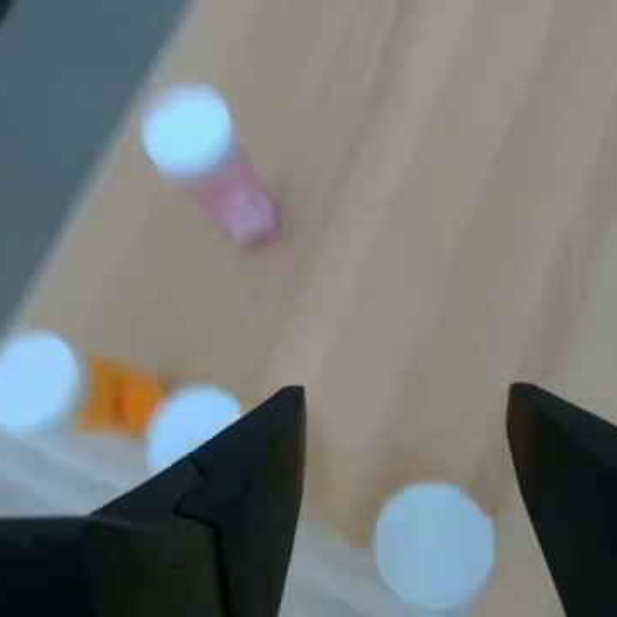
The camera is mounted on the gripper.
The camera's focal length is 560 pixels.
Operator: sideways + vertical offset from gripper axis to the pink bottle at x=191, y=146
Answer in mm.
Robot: Left: 56 mm, up: 46 mm.
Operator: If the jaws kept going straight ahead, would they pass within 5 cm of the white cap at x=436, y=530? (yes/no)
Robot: Yes.
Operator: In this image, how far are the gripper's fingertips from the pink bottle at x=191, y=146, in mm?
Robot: 98 mm.
